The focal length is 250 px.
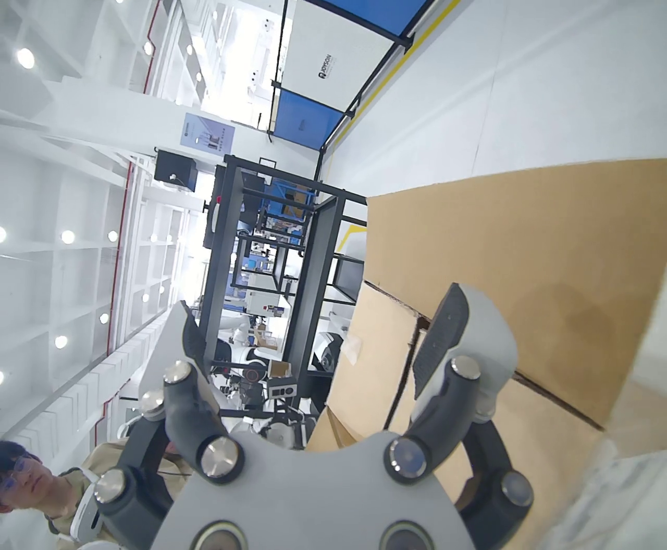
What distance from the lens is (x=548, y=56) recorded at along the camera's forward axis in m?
0.89

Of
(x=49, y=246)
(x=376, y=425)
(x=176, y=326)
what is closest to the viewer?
(x=176, y=326)

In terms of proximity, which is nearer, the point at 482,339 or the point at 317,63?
the point at 482,339

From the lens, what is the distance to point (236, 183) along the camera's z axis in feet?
2.55

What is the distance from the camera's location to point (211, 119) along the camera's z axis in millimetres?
3490

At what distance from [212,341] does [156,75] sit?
4.73 m

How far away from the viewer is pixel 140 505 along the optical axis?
2.25 inches

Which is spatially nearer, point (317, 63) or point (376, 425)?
point (376, 425)

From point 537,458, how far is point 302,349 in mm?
813

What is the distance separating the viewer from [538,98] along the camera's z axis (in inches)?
36.59

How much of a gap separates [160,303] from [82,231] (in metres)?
2.20

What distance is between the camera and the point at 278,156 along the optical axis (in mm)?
3971

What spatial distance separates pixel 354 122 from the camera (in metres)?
3.10

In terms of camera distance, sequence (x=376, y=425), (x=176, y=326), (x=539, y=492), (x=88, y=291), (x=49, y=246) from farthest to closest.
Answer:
(x=88, y=291), (x=49, y=246), (x=376, y=425), (x=539, y=492), (x=176, y=326)

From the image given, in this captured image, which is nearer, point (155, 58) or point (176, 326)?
point (176, 326)

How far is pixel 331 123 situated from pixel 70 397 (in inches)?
208.98

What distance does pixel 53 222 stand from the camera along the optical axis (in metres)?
3.20

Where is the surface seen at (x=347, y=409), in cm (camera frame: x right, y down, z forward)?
(3.4, 18.1, 34.5)

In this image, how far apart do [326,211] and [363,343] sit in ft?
2.33

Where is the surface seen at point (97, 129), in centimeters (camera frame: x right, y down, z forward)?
(-294.1, -194.6, 307.3)

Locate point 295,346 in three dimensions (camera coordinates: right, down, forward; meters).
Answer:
(-0.114, 0.283, 1.028)

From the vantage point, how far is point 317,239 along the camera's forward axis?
101.1 centimetres

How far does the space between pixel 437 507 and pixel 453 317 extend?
55 millimetres
